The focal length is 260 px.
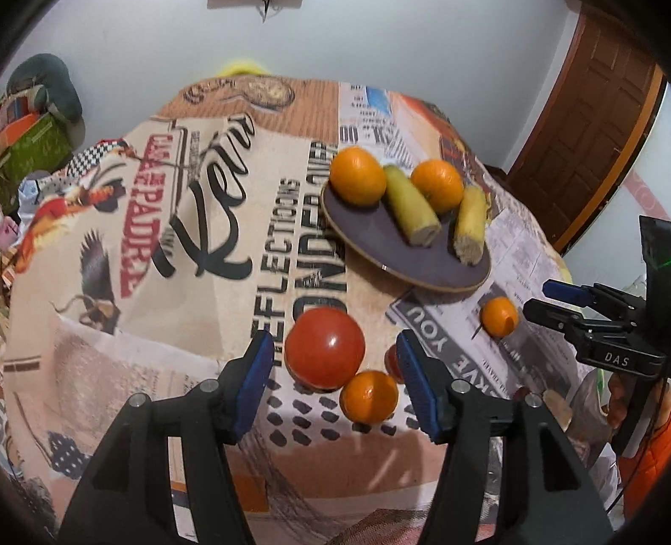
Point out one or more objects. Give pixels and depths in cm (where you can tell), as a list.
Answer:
- printed newspaper-style cloth [165, 249]: 16.8 cm
- dark round plate [378, 241]: 24.1 cm
- red tomato [324, 354]: 13.6 cm
- small orange [368, 396]: 13.6 cm
- small dark red fruit [390, 360]
- wooden door [590, 144]

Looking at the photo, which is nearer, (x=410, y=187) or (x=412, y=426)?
(x=412, y=426)

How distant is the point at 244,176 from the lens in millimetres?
271

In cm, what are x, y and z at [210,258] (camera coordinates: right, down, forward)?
(-10.3, -1.1, 19.7)

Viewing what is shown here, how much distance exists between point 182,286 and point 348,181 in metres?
0.171

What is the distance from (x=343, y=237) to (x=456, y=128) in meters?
1.750

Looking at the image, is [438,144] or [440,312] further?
[438,144]

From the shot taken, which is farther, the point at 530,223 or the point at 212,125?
the point at 530,223

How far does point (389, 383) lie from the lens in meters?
0.143

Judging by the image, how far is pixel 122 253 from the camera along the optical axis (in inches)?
6.65

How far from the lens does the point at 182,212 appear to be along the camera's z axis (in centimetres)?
19.0

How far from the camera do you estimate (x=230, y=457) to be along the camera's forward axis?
11.4cm

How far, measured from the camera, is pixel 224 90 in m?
0.343

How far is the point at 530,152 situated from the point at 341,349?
2300 millimetres

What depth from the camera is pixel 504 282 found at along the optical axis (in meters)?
0.258

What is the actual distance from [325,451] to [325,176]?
283 millimetres

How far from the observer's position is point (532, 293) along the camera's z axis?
25.6 cm

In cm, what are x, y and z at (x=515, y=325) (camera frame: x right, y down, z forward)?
(16.3, 4.9, 19.3)
